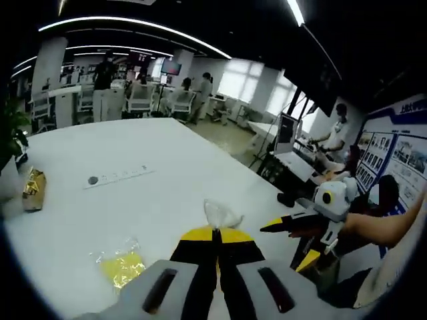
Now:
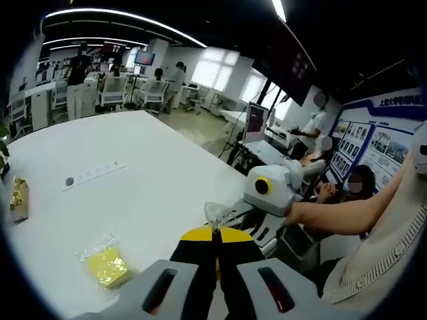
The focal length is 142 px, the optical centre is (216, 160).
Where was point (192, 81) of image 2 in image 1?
[218, 92]
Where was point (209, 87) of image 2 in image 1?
[236, 98]
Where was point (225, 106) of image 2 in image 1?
[251, 118]
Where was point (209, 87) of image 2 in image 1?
[236, 99]
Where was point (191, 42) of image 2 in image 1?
[216, 53]
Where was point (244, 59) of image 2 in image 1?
[269, 70]
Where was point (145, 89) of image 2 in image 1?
[172, 99]
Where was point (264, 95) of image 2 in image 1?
[294, 106]
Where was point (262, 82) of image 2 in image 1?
[287, 94]
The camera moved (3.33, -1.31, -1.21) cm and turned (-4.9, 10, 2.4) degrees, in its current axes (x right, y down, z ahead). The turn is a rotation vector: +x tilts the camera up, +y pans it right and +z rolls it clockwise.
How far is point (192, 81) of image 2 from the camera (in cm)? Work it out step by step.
Same point in image 1: (218, 92)
Lens distortion: too large to triangulate
Depth ~ 500.5 cm
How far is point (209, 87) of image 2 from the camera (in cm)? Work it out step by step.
Same point in image 1: (236, 99)
Lens distortion: too large to triangulate
Depth ~ 478.8 cm
